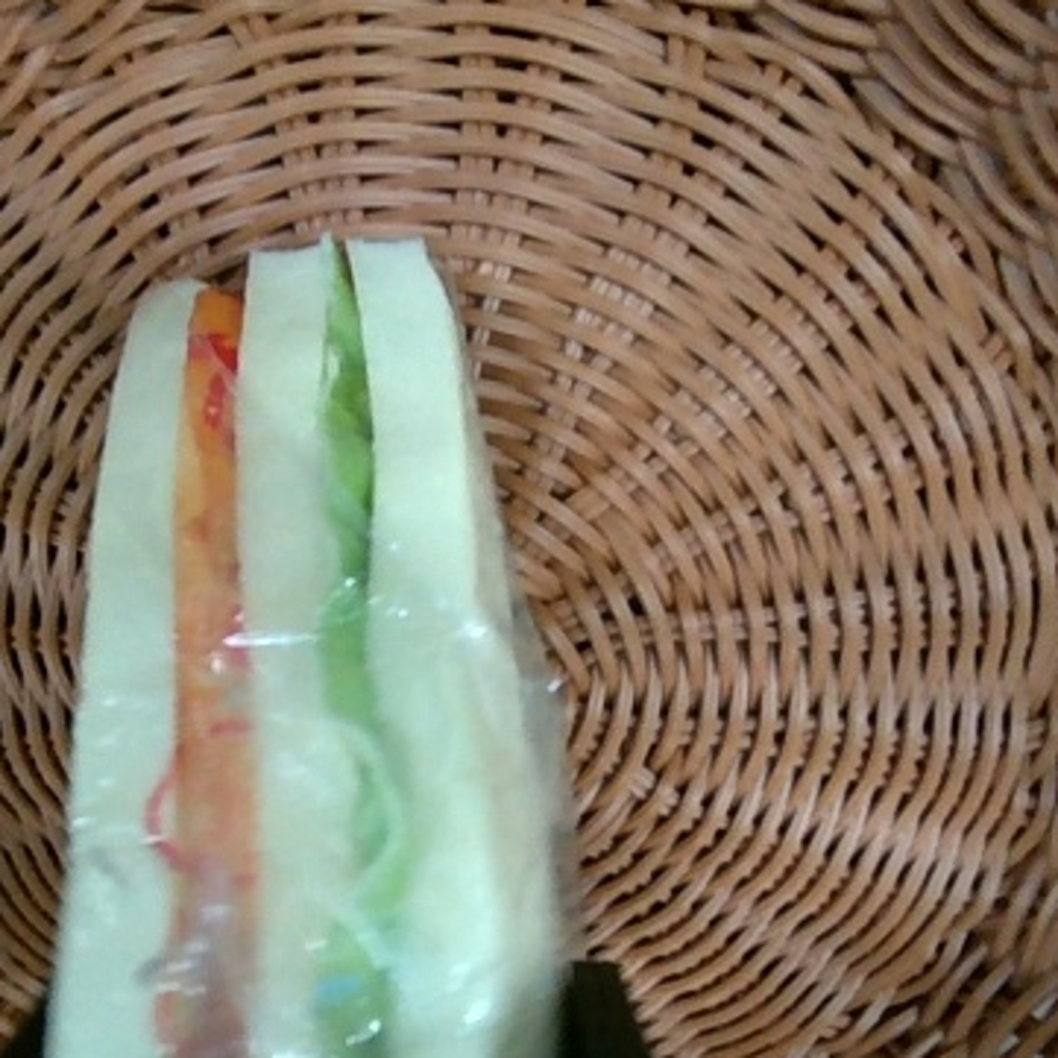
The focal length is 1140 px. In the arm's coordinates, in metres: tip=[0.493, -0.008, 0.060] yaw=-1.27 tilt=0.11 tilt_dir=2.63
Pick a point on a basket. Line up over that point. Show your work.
Basket: pixel (939, 291)
Spot straight below the gripper: (404, 1006)
Error right in the image ~ 0.079 m
Error up in the image ~ 0.100 m
Image right, in the arm's axes = (cos(yaw), sin(yaw)) = (cos(-1.27), sin(-1.27)) = (0.296, -0.955)
Image up, in the arm's axes = (-sin(yaw), cos(yaw)) = (0.955, 0.296)
Move = error right * image right + error up * image up = 0.079 * (0.296, -0.955) + 0.100 * (0.955, 0.296) = (0.119, -0.046) m
Goal = tip + move = (0.493, -0.008) + (0.119, -0.046) = (0.612, -0.054) m
Distance to move = sqrt(0.119**2 + (-0.046)**2) = 0.128 m
Lined up to begin with (within 0.02 m)? 0.128 >= 0.02, so no
